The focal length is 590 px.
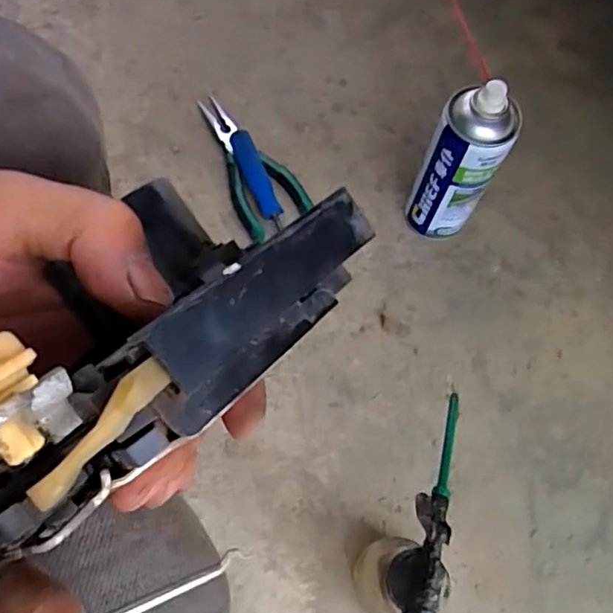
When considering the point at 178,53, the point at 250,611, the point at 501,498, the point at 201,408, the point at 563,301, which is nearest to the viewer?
the point at 201,408

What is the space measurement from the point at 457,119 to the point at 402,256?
0.163 metres

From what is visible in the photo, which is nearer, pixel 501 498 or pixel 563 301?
pixel 501 498

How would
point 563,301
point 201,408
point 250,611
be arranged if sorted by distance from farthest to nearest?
point 563,301, point 250,611, point 201,408

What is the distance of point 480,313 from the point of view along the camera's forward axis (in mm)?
594

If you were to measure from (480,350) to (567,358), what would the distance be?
8.3 cm

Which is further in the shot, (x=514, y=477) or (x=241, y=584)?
(x=514, y=477)

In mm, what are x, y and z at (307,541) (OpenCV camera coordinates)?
(1, 204, 511)

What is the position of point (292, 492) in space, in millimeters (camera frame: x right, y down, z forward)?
(-12, 165, 524)

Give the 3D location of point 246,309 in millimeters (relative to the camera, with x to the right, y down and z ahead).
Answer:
(-14, 1, 142)

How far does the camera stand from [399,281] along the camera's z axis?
1.998ft

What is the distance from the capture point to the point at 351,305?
0.596 m

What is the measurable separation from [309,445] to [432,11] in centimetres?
56.6

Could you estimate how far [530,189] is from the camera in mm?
646

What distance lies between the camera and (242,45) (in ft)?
2.421

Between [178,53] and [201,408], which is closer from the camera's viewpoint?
[201,408]

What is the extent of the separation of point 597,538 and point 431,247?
312 millimetres

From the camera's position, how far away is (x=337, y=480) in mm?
532

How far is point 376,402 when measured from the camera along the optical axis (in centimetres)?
56.6

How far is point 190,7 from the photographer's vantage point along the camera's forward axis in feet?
2.435

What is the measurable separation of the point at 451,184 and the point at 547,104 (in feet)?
0.809

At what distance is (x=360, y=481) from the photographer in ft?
1.757

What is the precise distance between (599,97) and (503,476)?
45.8cm
